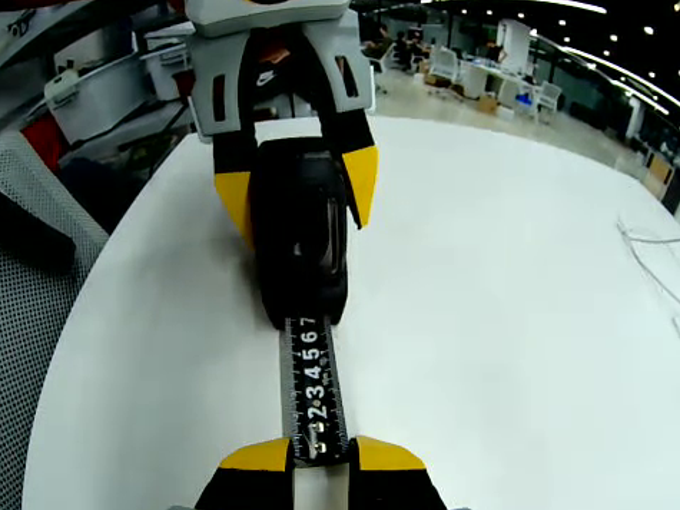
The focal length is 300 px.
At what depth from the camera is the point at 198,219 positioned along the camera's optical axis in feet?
0.81

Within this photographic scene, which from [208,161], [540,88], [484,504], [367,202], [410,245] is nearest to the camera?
[484,504]

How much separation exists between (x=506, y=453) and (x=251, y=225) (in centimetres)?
18.0

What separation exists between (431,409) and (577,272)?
19.6 centimetres

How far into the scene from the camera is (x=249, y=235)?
168mm

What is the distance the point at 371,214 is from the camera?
242 mm

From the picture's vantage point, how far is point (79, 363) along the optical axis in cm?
13.3

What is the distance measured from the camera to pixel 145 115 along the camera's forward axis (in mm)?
843

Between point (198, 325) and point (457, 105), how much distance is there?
3.94 metres

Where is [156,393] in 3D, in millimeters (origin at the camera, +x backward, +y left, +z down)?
(-128, 98, 72)

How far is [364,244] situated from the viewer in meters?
0.21

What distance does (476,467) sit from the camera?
0.10 meters

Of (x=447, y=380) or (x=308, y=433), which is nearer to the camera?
(x=308, y=433)

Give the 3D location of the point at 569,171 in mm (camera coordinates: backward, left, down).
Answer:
(-407, -402, -160)

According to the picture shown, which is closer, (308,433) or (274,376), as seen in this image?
(308,433)

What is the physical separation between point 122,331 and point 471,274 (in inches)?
9.44

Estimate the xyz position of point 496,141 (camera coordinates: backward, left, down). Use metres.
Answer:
(-0.441, -0.264, -0.199)

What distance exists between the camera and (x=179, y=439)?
11.2cm

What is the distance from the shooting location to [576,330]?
164 millimetres

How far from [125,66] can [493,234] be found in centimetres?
124.2

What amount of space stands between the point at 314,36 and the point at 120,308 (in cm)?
20.9

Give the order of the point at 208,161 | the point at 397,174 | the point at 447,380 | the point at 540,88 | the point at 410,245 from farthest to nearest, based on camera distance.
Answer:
the point at 540,88
the point at 208,161
the point at 397,174
the point at 410,245
the point at 447,380
